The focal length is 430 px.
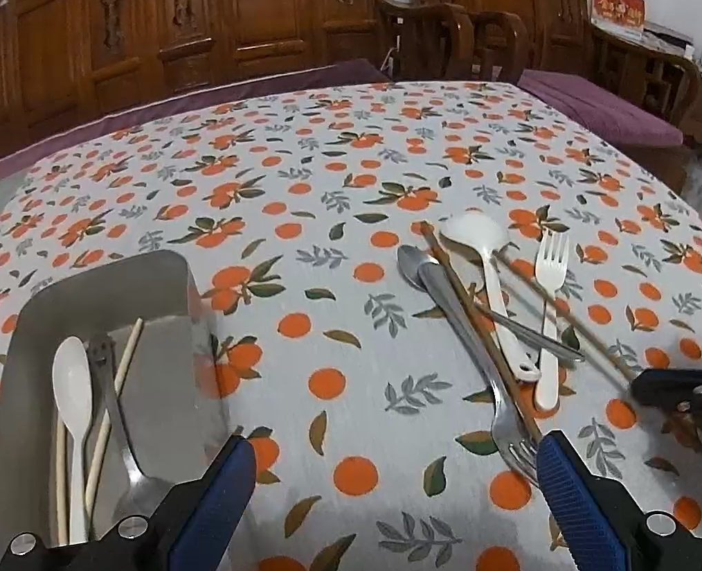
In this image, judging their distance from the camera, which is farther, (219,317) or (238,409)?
(219,317)

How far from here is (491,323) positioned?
26.0 centimetres

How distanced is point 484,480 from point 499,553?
1.51 inches

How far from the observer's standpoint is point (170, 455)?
0.196m

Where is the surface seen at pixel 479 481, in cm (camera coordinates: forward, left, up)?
(18.3, -6.1, -9.4)

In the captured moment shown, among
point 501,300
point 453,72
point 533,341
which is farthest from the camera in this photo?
point 453,72

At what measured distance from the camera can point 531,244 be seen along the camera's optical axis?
0.323 meters

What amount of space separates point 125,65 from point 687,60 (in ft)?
5.358

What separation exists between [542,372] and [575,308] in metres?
0.076

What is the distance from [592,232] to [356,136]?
0.937 ft

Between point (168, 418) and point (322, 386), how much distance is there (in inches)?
3.52

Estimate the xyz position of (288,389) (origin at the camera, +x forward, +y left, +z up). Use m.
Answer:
(0.229, 0.035, -0.057)

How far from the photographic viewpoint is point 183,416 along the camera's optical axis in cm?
21.4

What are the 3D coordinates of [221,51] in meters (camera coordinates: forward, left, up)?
(1.076, 0.393, 0.687)

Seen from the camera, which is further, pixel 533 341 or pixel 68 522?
pixel 533 341

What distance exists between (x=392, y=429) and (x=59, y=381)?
0.203 metres

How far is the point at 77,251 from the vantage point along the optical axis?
0.340 metres

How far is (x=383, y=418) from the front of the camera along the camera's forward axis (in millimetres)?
213

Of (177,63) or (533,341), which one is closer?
(533,341)

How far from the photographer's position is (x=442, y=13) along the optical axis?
0.724m

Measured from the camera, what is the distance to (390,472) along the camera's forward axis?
191 mm

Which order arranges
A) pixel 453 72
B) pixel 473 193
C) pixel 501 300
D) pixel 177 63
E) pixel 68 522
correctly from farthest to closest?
pixel 177 63, pixel 453 72, pixel 473 193, pixel 501 300, pixel 68 522

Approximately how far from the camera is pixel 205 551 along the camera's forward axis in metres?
0.077
